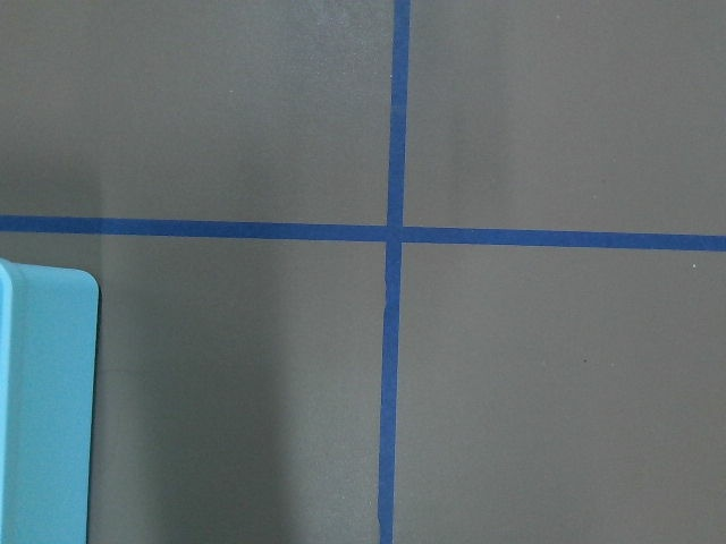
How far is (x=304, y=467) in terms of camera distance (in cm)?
34.5

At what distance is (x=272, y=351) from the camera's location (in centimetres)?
34.2

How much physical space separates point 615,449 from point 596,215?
0.158 meters

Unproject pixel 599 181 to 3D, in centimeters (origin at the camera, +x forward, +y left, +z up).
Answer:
(34.6, -15.6, 5.8)

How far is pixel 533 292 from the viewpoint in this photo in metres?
0.347

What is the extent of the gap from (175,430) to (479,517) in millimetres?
209

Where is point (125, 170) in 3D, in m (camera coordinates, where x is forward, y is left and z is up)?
(0.336, 0.153, 0.064)

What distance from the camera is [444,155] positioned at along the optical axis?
0.342 metres

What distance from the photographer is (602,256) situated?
1.141ft

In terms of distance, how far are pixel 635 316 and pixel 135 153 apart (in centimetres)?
34.5

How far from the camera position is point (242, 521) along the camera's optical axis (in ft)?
1.129

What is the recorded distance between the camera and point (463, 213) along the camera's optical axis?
13.53 inches

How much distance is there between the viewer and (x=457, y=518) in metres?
0.349

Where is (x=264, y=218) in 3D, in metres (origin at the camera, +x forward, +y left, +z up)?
(0.340, 0.064, 0.034)

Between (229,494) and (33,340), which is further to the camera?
(229,494)

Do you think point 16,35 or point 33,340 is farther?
point 16,35

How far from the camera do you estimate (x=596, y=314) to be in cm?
34.9

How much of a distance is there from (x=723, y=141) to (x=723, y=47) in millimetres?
63

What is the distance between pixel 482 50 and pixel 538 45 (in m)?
0.037

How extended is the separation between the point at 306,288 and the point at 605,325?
200 mm
